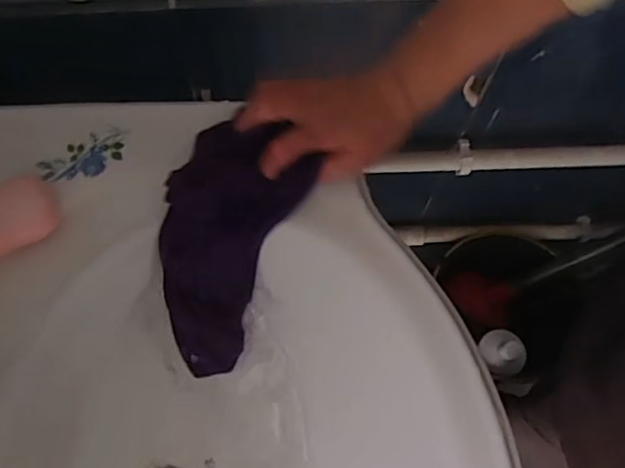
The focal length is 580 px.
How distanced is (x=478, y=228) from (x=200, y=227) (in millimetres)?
662

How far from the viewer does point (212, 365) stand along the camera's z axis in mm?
448

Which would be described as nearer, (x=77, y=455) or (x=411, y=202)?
(x=77, y=455)

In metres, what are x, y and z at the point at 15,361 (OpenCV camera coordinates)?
(-0.206, 0.088, 0.388)

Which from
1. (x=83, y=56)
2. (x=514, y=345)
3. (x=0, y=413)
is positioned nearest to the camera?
(x=0, y=413)

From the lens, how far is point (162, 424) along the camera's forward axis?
444 millimetres

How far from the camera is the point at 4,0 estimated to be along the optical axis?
486mm

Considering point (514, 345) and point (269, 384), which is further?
point (514, 345)

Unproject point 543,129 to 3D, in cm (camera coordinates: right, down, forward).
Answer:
(29.2, -13.3, 75.5)

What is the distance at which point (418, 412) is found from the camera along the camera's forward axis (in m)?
0.416

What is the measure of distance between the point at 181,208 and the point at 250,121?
79 mm

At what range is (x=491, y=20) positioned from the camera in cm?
37.2

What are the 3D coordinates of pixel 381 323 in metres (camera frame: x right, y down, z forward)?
(0.051, 0.067, 0.435)

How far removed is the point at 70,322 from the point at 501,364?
673mm

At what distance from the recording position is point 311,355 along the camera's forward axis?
0.453 meters

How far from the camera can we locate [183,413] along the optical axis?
17.74 inches

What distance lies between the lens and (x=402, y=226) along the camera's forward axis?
97.1 cm

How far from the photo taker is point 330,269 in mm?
443

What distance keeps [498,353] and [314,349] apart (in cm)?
52.7

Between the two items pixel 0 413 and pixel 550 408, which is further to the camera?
pixel 550 408

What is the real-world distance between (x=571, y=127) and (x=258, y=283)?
0.505 meters

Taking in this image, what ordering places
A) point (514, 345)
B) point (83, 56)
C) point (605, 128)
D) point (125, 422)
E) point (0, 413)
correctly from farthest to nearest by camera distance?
point (514, 345), point (605, 128), point (83, 56), point (125, 422), point (0, 413)

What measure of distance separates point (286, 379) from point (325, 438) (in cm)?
5.3
